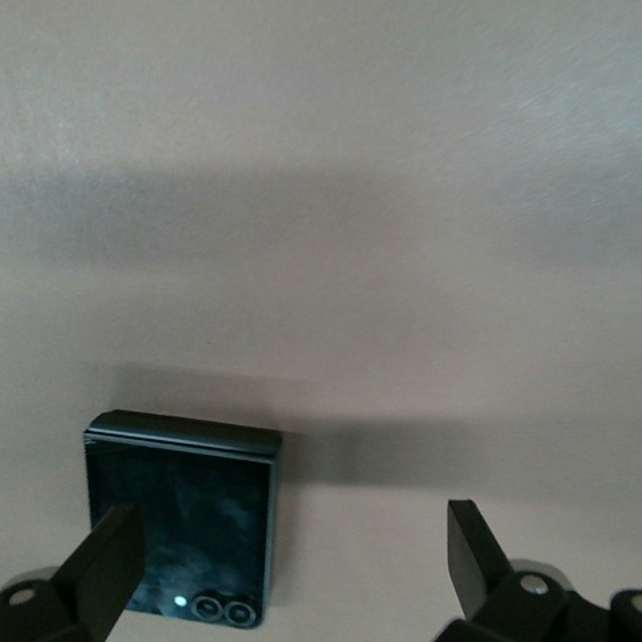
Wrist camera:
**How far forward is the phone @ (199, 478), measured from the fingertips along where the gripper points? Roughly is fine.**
The phone @ (199, 478): 2 cm.

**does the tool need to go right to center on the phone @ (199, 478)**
no

